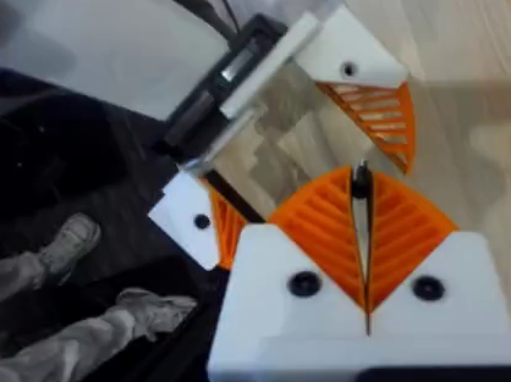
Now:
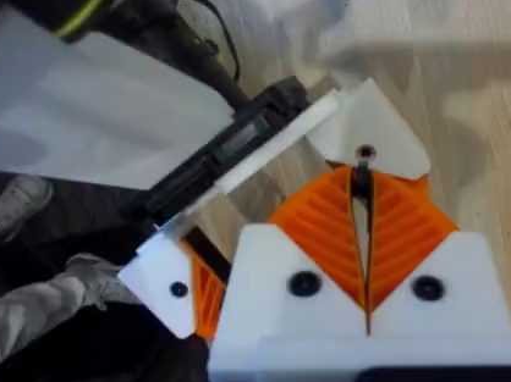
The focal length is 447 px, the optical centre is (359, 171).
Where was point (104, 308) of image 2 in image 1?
[153, 338]
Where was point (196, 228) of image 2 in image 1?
[214, 171]
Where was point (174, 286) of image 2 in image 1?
[197, 218]
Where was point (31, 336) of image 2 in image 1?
[84, 370]
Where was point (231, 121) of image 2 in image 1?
[226, 49]
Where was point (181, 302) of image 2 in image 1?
[205, 233]
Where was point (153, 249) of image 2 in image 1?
[176, 186]
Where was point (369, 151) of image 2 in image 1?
[351, 70]
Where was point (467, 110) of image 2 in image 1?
[460, 63]
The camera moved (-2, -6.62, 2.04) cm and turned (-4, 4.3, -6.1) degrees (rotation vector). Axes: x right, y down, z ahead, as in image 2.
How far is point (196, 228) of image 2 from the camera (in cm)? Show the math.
Match in image 1: (214, 171)
Lens distortion: small
With the camera's turn undone = (214, 171) rotated by (4, -4.3, 6.1) degrees = (178, 122)
Shift in y = 122 − 228 = -106 px
Pixels from centre = 122 − 171 = -49 px
Depth = (focal length × move down − pixels from centre × move ahead) / shift = (447 × (-6.62) − (-49) × 2.04) / (-106) = (-2959.14 − (-99.96)) / (-106) = -2859.18 / (-106) = 27.0 cm
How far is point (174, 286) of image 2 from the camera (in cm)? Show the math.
Match in image 1: (197, 218)
Lens distortion: small
With the camera's turn undone = (197, 218) rotated by (4, -4.3, 6.1) degrees = (156, 168)
Shift in y = 168 − 286 = -118 px
Pixels from centre = 168 − 171 = -3 px
Depth = (focal length × move down − pixels from centre × move ahead) / shift = (447 × (-6.62) − (-3) × 2.04) / (-118) = (-2959.14 − (-6.12)) / (-118) = -2953.02 / (-118) = 25.0 cm
